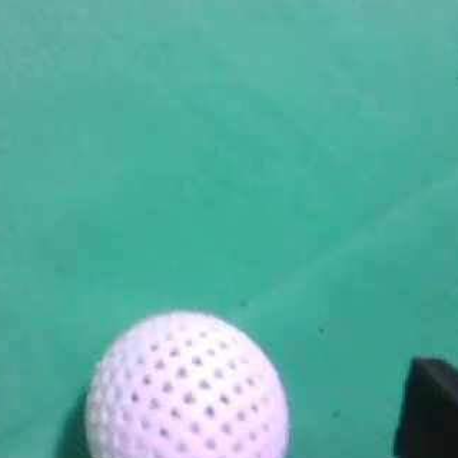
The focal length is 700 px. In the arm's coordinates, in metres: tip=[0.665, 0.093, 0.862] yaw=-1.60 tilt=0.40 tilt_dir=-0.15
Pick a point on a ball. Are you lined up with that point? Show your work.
Ball: pixel (189, 417)
Spot straight below the gripper: (181, 407)
Error right in the picture ≈ 0.001 m
Error up in the picture ≈ -0.002 m
Picture right, in the arm's axes = (cos(yaw), sin(yaw)) = (cos(-1.60), sin(-1.60)) = (-0.029, -1.000)
Picture up, in the arm's axes = (-sin(yaw), cos(yaw)) = (1.000, -0.029)
Move = error right * picture right + error up * picture up = 0.001 * (-0.029, -1.000) + (-0.002) * (1.000, -0.029) = (-0.002, -0.001) m
Goal = tip + move = (0.665, 0.093) + (-0.002, -0.001) = (0.663, 0.092) m
Distance to move = sqrt((-0.002)^2 + (-0.001)^2) = 0.002 m
Lined up (within 0.02 m)? 0.002 < 0.02, so yes
